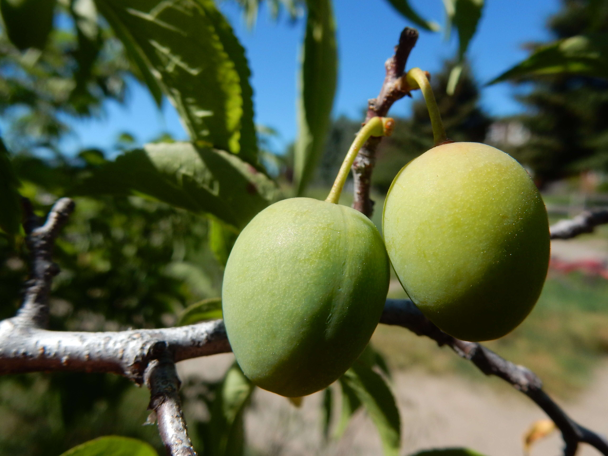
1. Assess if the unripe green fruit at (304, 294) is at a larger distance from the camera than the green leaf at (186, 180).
nope
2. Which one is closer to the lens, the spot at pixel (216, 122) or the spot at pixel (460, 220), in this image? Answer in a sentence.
Checking the spot at pixel (216, 122) against the spot at pixel (460, 220), the one with less depth is the spot at pixel (460, 220).
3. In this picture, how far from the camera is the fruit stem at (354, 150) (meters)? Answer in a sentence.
Seen from the camera, the fruit stem at (354, 150) lies at a depth of 0.117m.
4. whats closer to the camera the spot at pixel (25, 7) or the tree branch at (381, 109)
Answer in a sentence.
Of the spot at pixel (25, 7) and the tree branch at (381, 109), the shallower in depth is the tree branch at (381, 109).
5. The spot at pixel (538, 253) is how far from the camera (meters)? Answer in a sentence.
The camera is separated from the spot at pixel (538, 253) by 0.102m.
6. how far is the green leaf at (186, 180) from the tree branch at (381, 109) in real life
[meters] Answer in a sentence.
A straight line from the tree branch at (381, 109) to the green leaf at (186, 180) would be 0.051m long.
